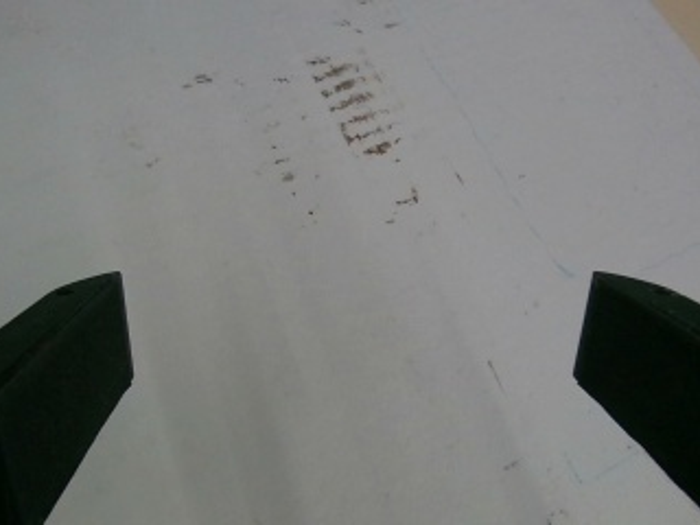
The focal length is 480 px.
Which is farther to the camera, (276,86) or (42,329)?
(276,86)

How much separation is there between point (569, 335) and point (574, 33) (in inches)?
8.58

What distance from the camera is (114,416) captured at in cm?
18.5

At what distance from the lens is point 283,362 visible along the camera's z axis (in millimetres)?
210

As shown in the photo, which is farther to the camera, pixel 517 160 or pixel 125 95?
pixel 517 160

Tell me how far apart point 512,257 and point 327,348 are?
0.373 ft

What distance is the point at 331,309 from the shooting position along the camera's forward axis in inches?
8.84

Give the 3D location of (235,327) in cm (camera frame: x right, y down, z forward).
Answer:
(-5.2, 2.9, 21.0)

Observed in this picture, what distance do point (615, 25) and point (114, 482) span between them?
41.7 cm

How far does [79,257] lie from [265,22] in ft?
0.569

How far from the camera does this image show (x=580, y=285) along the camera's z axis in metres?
0.264

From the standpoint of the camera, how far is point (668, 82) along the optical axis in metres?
0.343

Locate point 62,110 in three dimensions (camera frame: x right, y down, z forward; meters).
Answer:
(-0.145, -0.077, 0.226)

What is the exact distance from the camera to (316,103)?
0.265 metres

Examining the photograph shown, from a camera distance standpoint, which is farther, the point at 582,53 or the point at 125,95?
the point at 582,53

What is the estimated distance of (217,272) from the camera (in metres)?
0.217

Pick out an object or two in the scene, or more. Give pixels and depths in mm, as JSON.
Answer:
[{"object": "white table cover", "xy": [285, 272], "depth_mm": 225}]

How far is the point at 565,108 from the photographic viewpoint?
310 mm
